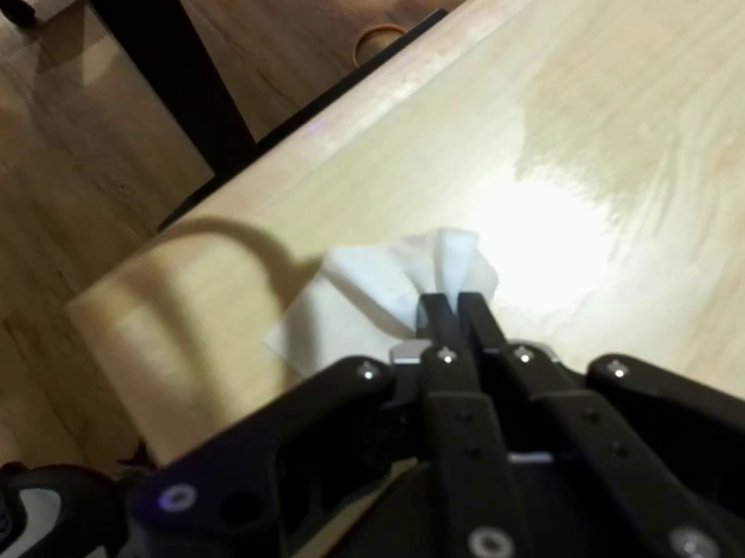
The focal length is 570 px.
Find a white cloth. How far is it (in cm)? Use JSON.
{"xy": [351, 310], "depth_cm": 17.9}
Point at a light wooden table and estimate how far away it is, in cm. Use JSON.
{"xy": [708, 154], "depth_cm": 18.2}
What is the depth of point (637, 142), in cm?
18.6
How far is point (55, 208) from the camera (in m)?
1.115
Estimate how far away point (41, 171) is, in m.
1.146
